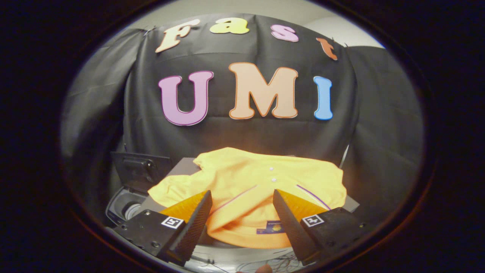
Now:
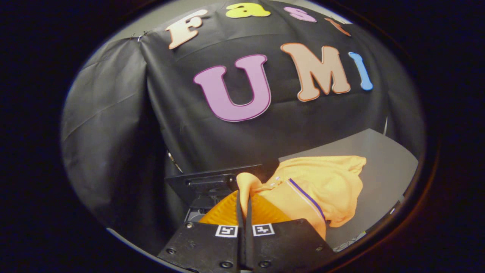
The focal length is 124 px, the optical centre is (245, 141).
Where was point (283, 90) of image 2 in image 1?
[223, 106]
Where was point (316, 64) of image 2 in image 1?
[260, 86]
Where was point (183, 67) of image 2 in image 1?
[157, 70]
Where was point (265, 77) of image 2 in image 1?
[206, 92]
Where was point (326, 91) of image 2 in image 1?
[263, 114]
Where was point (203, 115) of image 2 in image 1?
[155, 113]
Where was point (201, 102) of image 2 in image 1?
[158, 103]
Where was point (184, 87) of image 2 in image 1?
[152, 87]
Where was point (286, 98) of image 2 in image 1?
[220, 112]
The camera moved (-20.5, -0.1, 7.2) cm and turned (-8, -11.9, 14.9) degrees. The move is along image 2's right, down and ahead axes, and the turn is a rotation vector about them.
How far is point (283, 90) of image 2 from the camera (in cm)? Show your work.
Match in image 1: (223, 106)
Lens distortion: too large to triangulate
Estimated depth ~ 42.6 cm
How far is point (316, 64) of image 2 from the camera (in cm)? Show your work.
Match in image 1: (260, 86)
Lens distortion: too large to triangulate
Estimated depth ~ 35.5 cm
